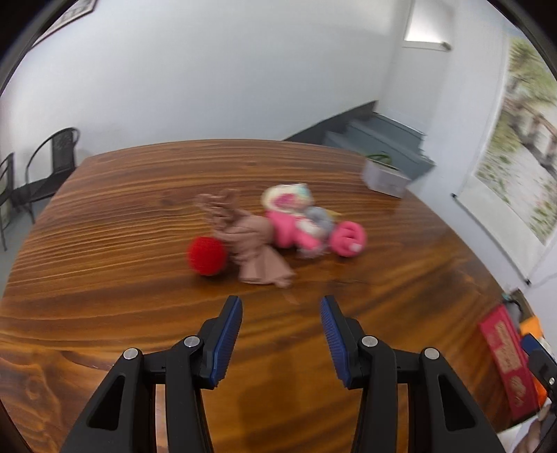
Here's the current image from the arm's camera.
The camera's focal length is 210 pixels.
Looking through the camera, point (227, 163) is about 44.5 cm away.
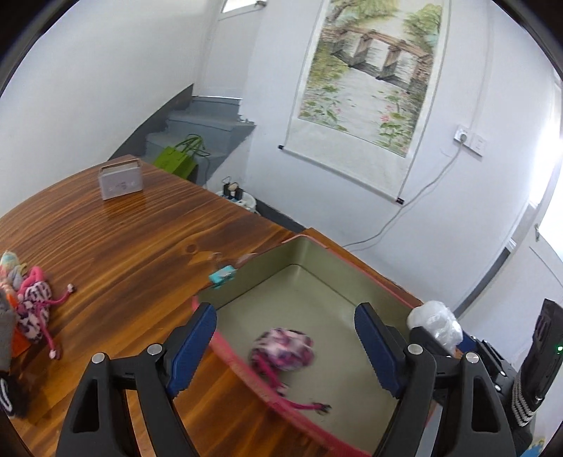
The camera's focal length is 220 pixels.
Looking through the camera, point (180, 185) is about 45.7 cm away.
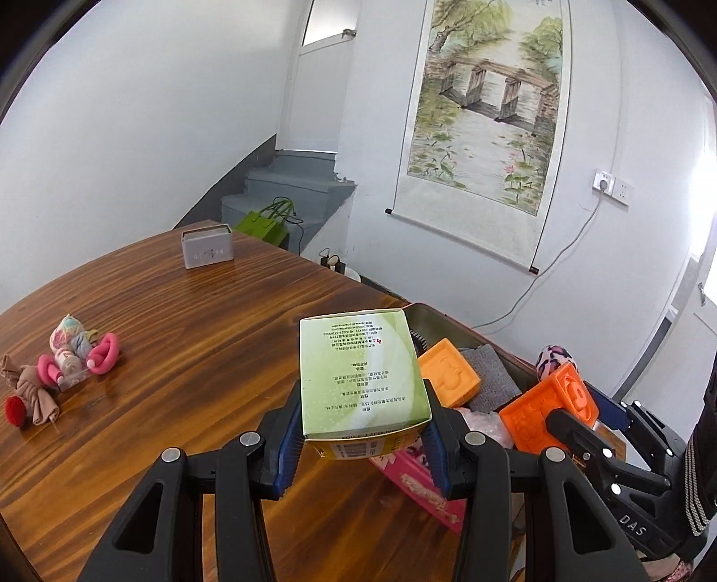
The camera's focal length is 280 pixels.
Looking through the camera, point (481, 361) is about 26.6 cm away.
